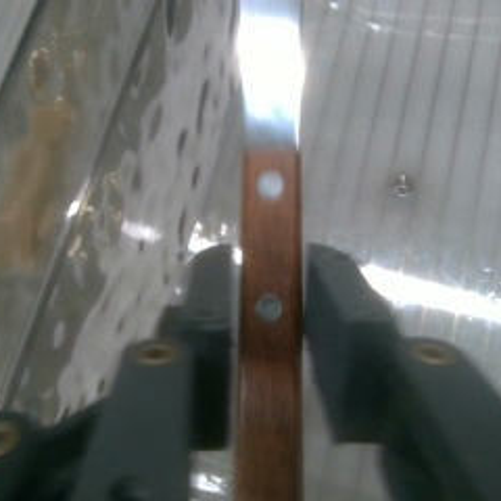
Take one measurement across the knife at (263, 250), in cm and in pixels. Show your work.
Actual size ≈ 1.0 cm
Edge pixels: (242, 250), (298, 250)
Size in pixels = 298 - 242 = 56 px
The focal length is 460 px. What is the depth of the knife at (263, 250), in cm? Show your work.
Distance = focal length * actual size / size in pixels = 460 * 1.0 / 56 = 8.2 cm
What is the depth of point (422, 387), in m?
0.061
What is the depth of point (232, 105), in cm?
19.1
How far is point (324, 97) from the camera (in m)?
0.189
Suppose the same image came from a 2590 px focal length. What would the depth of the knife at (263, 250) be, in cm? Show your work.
Distance = focal length * actual size / size in pixels = 2590 * 1.0 / 56 = 46.2 cm
